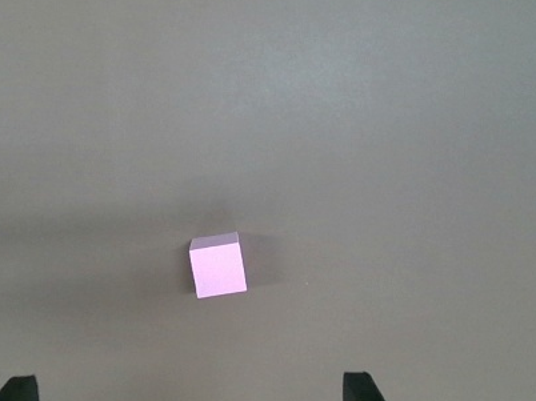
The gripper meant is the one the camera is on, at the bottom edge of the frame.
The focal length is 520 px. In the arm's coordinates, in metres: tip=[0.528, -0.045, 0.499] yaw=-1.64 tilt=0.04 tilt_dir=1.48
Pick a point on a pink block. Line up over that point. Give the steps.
Pink block: pixel (218, 267)
Going straight down, the gripper lands at: (227, 196)
Offset right in the image ≈ -0.011 m
Offset up in the image ≈ -0.077 m
Image right, in the arm's axes = (cos(yaw), sin(yaw)) = (cos(-1.64), sin(-1.64)) = (-0.069, -0.998)
Image up, in the arm's axes = (-sin(yaw), cos(yaw)) = (0.998, -0.069)
Move = offset right × image right + offset up × image up = -0.011 × (-0.069, -0.998) + (-0.077) × (0.998, -0.069) = (-0.076, 0.016) m
New position = tip + move = (0.528, -0.045) + (-0.076, 0.016) = (0.452, -0.029) m
Length of the move = √((-0.076)² + 0.016²) = 0.078 m
Lined up before the move (within 0.02 m)? 0.078 ≥ 0.02, so no
